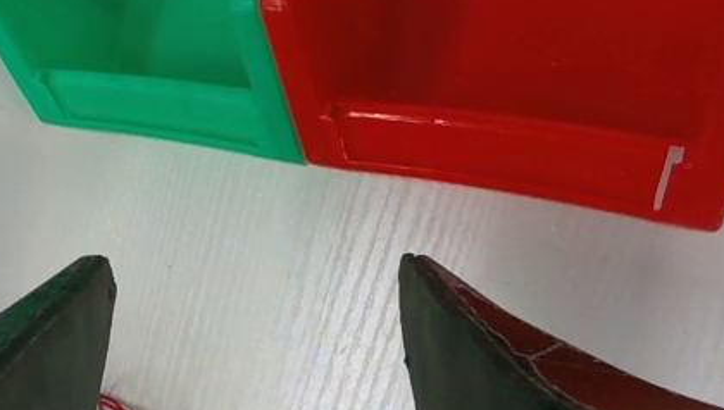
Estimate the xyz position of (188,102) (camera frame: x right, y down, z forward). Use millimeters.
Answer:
(-60, -35, 250)

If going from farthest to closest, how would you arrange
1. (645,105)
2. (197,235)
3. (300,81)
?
1. (197,235)
2. (645,105)
3. (300,81)

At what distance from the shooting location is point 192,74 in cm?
29.6

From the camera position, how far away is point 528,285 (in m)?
0.251

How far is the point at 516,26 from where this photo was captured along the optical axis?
0.254 metres

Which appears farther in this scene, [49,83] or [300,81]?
[49,83]

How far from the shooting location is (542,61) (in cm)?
25.1

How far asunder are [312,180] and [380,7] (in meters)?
0.067

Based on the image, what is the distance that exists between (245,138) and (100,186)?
0.322 ft

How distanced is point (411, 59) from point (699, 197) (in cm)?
10.6

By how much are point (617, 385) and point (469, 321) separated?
2.4 cm

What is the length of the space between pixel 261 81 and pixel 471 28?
0.260 ft

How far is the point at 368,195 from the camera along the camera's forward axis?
0.271 meters

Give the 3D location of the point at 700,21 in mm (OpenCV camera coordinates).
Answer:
(99, -55, 235)

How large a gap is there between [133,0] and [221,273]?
0.124 meters

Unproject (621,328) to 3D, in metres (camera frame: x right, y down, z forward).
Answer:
(0.078, 0.037, 0.241)

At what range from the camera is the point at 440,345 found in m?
0.117

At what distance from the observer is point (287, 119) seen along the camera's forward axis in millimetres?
234

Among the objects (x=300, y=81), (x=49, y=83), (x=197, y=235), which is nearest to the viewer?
(x=300, y=81)

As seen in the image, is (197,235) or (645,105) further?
(197,235)

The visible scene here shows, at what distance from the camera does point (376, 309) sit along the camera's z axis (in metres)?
0.268

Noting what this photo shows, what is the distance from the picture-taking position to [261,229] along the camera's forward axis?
0.285 m

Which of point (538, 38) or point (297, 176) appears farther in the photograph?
point (297, 176)
